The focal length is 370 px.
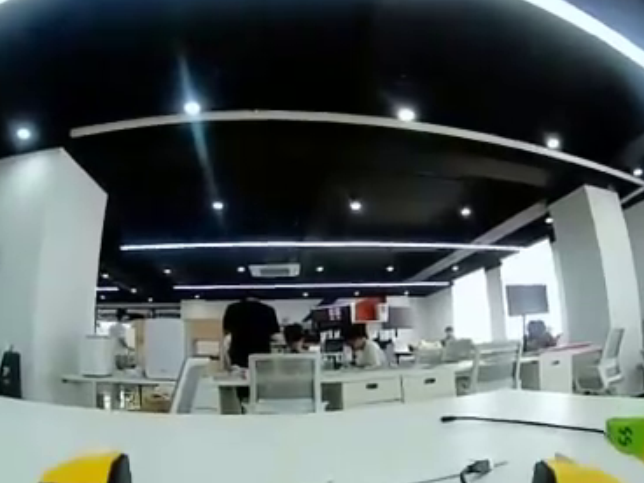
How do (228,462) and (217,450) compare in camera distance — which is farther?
(217,450)

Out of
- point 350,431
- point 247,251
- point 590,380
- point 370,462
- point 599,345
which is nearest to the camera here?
point 370,462

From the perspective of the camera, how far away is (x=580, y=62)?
2280 millimetres

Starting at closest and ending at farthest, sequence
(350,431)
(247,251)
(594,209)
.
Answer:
(350,431), (594,209), (247,251)

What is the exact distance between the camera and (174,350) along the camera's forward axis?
2.136 metres

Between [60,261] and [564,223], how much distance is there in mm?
5314

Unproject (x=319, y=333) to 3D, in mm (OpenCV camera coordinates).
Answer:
(-39, 1382, 5454)

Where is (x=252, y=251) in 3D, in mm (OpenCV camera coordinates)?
(-1099, 144, 5822)

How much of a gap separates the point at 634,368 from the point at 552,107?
3.021 m

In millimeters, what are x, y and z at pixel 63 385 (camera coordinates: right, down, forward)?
(-1990, 1036, 2152)

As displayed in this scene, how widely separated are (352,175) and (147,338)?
2884 mm

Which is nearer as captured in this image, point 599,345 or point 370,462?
point 370,462

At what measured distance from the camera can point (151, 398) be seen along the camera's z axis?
1.355m

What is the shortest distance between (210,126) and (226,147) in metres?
0.366

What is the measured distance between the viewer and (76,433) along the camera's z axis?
21.71 inches

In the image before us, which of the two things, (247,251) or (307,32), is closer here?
(307,32)

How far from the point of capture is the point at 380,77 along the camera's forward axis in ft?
9.065

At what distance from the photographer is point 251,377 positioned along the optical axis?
2.110 meters

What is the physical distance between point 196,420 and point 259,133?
9.761 ft

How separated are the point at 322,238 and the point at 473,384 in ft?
12.391

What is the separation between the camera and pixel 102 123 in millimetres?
2522

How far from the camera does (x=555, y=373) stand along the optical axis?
7.958 feet

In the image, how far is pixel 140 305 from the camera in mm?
5781
